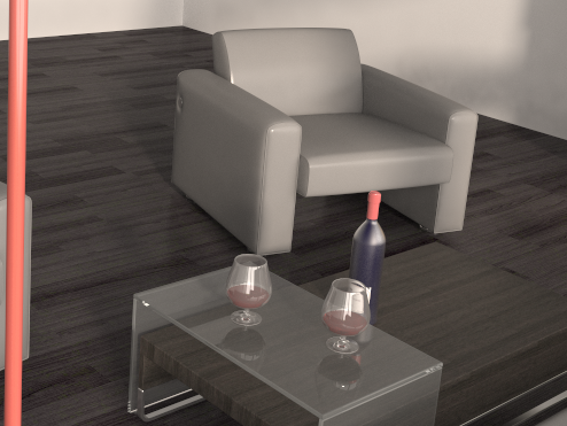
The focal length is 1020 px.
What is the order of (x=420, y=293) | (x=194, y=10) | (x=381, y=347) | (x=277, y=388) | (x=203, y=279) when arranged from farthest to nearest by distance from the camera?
(x=194, y=10), (x=420, y=293), (x=203, y=279), (x=381, y=347), (x=277, y=388)

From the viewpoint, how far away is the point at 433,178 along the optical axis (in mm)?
3898

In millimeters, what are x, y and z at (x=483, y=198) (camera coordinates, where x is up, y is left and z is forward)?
(71, -902, 4659)

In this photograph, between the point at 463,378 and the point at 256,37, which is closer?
the point at 463,378

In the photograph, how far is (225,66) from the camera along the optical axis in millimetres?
4134

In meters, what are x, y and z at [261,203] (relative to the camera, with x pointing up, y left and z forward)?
(0.03, 0.08, 3.65)

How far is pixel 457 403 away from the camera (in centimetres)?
261

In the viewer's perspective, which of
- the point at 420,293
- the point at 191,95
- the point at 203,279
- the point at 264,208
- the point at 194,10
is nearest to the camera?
the point at 203,279

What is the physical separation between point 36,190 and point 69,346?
4.45ft

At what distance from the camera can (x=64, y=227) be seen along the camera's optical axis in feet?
12.8

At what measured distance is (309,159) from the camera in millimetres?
3635

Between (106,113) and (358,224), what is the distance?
6.10ft

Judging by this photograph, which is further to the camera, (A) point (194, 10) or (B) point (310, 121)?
(A) point (194, 10)

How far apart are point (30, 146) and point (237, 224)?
1461mm

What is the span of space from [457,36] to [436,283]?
3317mm

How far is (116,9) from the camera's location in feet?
24.7

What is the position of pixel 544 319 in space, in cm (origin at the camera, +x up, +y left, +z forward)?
(-30, -73, 293)

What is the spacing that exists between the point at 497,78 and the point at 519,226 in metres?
1.84

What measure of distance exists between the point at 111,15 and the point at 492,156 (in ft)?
11.3

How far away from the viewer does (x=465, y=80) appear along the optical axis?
6134 mm

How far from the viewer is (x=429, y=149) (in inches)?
152

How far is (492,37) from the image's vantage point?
234 inches

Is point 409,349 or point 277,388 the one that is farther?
point 409,349
